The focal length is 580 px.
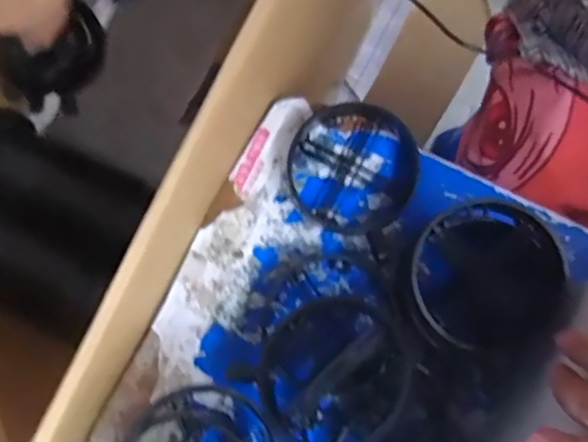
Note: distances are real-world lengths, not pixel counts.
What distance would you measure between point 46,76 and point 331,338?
46.3 centimetres

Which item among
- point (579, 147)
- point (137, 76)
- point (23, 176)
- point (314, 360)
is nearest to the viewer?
point (314, 360)

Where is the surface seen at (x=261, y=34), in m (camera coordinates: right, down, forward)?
(-0.022, -0.129, 0.406)

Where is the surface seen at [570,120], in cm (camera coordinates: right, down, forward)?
(23.1, -8.4, 47.8)

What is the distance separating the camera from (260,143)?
1.530 feet

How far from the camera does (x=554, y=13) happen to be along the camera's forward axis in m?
0.501

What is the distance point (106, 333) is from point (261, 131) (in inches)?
7.60

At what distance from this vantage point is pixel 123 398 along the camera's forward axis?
0.437 m

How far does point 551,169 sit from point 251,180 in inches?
9.85

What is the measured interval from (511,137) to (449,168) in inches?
3.41

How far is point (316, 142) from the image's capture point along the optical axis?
1.515 ft

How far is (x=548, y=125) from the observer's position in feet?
1.585

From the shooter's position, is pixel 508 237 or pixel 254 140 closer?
pixel 508 237

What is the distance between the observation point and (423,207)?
450 millimetres

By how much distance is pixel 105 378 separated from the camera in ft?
1.379

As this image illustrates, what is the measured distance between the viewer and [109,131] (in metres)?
0.886

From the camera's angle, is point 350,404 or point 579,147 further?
point 579,147

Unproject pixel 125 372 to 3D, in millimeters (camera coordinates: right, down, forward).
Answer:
(-127, 114, 438)

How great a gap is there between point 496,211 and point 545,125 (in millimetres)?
140

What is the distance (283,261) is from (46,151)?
51.6 cm

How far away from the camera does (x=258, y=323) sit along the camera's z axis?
0.438 metres

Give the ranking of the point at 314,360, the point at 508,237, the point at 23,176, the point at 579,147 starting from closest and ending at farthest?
the point at 508,237 < the point at 314,360 < the point at 579,147 < the point at 23,176

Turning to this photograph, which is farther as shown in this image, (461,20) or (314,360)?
(461,20)
